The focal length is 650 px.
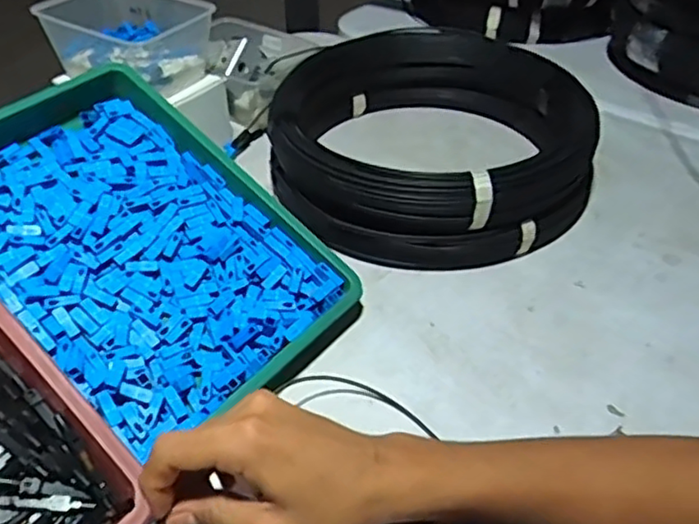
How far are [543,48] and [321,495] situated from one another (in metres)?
0.791

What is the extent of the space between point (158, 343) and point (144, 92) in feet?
0.789

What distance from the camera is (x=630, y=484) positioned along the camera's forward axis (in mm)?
341

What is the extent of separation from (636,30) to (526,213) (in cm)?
37.2

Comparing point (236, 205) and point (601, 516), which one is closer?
point (601, 516)

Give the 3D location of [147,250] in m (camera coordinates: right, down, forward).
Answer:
(-0.161, -0.009, 0.508)

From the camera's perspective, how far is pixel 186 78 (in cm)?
67.5

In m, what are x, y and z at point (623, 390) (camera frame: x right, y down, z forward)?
(0.196, 0.092, 0.489)

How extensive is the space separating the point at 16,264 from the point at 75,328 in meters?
0.071

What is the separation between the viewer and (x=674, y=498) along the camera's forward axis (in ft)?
1.119

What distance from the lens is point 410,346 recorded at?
1.709ft

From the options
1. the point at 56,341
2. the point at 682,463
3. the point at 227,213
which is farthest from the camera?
the point at 227,213

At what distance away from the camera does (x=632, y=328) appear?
0.530 meters

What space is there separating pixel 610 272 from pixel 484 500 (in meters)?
0.307

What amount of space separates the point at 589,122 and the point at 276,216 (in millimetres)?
315

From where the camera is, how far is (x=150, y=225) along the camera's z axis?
52.7cm

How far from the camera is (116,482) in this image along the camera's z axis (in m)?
0.392

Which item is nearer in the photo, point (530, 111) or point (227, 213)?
point (227, 213)

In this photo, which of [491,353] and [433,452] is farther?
[491,353]

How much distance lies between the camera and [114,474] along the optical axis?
1.282 ft

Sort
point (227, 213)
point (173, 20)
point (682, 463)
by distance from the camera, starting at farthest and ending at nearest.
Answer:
point (173, 20), point (227, 213), point (682, 463)

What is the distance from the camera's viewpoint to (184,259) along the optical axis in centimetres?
51.5

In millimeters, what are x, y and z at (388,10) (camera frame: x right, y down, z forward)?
(60, -396, 1029)
